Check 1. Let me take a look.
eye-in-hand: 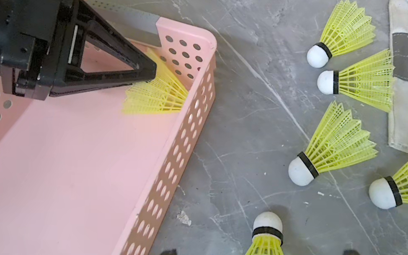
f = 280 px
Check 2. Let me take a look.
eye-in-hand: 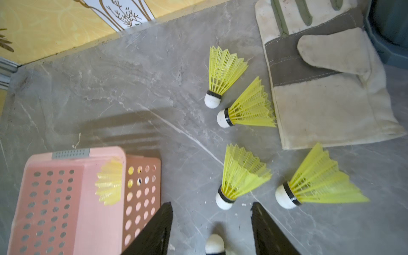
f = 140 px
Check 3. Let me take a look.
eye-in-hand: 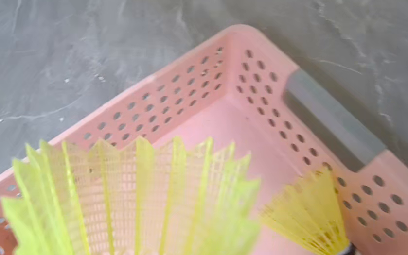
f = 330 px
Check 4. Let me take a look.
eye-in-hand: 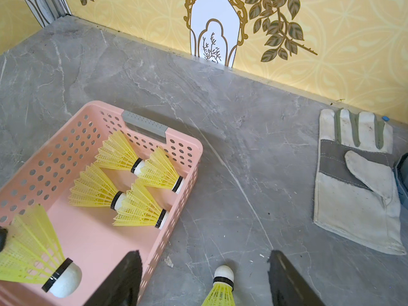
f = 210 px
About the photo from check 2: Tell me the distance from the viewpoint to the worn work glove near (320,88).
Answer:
0.201 m
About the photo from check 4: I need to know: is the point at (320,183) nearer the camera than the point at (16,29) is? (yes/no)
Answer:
yes
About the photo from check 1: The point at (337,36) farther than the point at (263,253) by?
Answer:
0.079 m
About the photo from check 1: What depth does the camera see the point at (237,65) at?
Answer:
0.353 m
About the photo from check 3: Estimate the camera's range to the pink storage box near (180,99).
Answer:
0.316 m
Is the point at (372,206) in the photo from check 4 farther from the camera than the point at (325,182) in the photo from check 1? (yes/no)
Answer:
yes
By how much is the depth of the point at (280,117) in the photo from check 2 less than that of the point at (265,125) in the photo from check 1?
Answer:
0.106 m
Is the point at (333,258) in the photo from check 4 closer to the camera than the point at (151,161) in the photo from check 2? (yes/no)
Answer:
no
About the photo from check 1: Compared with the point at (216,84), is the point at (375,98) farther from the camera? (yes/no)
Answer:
no
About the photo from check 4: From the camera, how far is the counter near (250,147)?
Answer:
0.413 m
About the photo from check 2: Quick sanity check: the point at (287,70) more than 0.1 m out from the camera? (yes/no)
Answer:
yes
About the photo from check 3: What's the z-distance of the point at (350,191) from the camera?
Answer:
0.283 m
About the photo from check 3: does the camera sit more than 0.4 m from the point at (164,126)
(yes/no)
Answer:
no
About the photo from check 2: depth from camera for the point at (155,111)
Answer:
0.283 m
